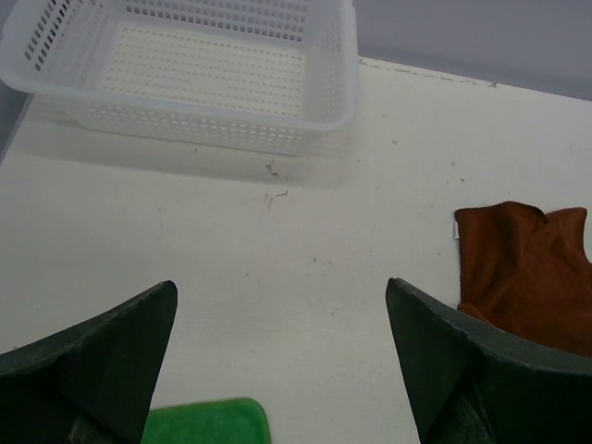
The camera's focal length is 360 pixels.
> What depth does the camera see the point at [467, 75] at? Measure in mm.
600
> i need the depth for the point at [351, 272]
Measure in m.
0.41
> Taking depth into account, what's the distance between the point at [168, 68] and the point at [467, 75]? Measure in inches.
19
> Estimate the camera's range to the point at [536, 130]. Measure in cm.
57
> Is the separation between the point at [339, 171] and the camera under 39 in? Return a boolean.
True
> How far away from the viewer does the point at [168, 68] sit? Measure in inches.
19
